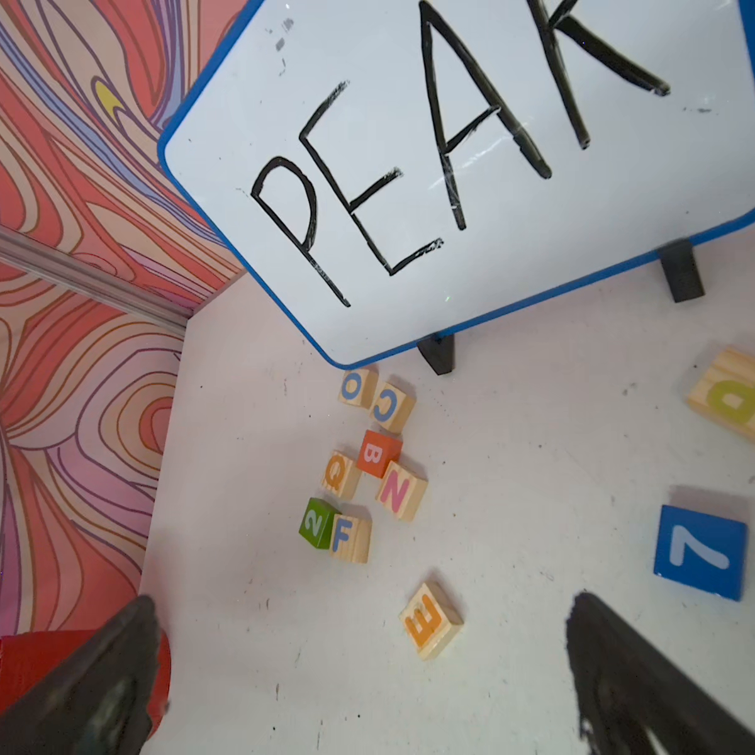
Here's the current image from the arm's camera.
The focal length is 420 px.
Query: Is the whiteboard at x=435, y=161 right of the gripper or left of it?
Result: right
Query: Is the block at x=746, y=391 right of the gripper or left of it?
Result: right
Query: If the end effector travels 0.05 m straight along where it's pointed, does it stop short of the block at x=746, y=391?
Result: yes
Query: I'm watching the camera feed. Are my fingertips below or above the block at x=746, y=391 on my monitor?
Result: below
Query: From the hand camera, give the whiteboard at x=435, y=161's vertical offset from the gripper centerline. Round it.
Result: up by 0.08 m
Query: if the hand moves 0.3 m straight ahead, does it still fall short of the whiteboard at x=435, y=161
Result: no
